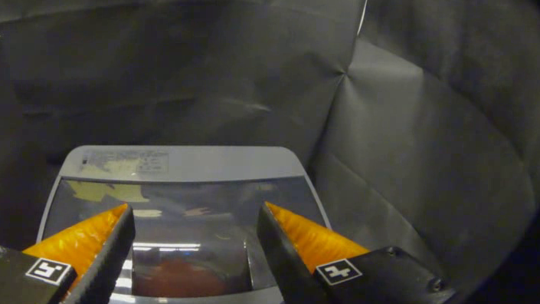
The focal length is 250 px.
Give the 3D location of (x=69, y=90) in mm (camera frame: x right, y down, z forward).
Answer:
(-520, -172, 470)

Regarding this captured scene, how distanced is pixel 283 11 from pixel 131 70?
43.0cm

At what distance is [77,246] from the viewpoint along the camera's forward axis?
0.273 ft

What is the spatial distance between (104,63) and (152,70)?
131 millimetres

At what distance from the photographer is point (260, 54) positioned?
0.610 m

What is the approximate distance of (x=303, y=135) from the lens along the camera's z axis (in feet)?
2.475

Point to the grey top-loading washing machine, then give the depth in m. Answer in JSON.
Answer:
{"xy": [182, 163], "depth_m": 0.304}

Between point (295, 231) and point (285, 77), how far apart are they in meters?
0.589

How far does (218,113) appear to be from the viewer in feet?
2.387

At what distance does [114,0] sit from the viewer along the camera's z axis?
1.168 ft

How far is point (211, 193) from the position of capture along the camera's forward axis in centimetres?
29.7

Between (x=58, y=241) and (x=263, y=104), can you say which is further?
(x=263, y=104)

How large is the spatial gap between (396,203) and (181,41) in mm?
756

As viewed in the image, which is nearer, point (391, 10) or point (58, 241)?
point (58, 241)

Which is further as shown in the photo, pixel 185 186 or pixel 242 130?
pixel 242 130

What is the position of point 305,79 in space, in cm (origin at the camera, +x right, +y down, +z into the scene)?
(10.4, -22.0, 65.0)

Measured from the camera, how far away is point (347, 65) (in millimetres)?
624

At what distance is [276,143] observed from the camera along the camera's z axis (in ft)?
2.575
